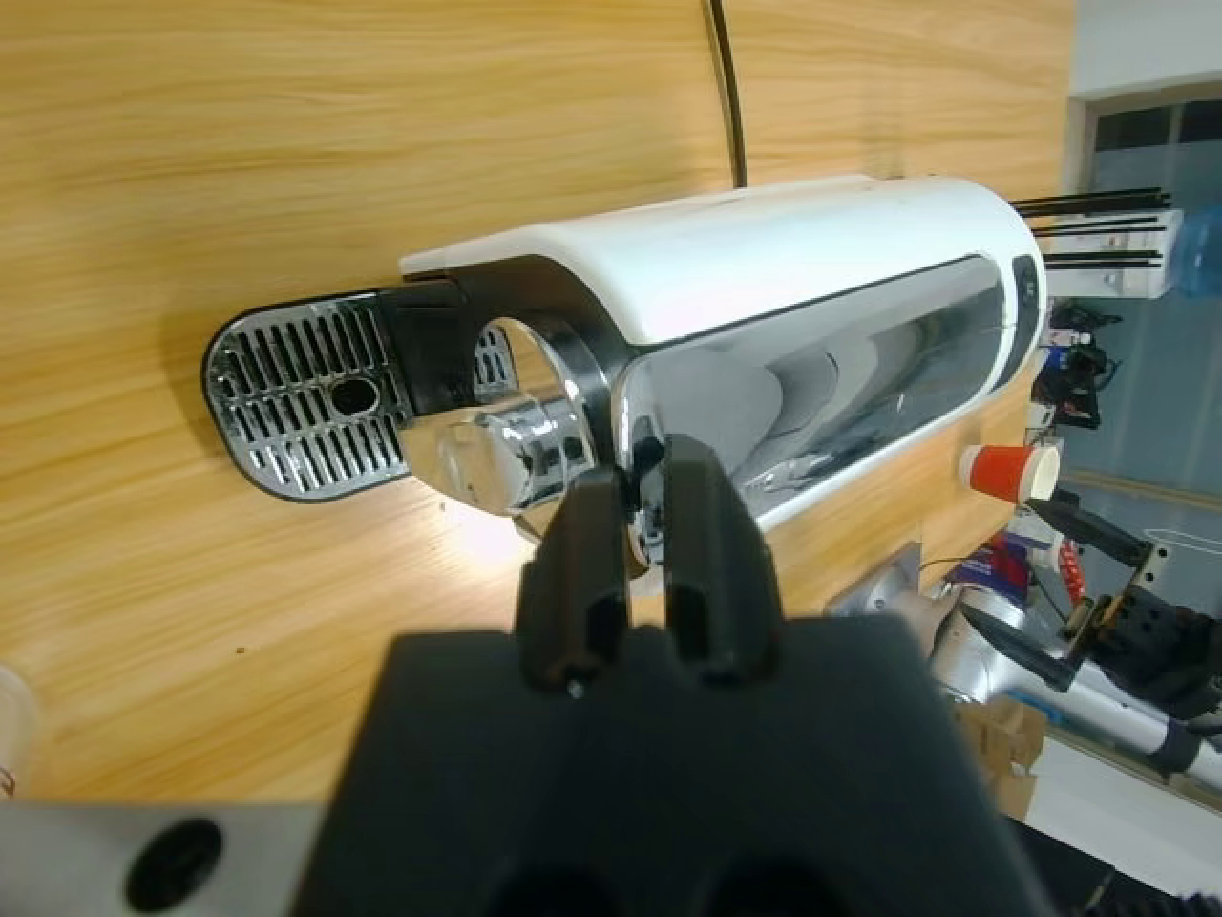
Q: Is the cup near (1007, 472) small enough across to fit a 4 centimeters opening? Write 1 for yes and 0 for no.
A: 0
Q: Report the depth value at the cup near (1007, 472). In cm, please.
A: 68.3 centimeters.
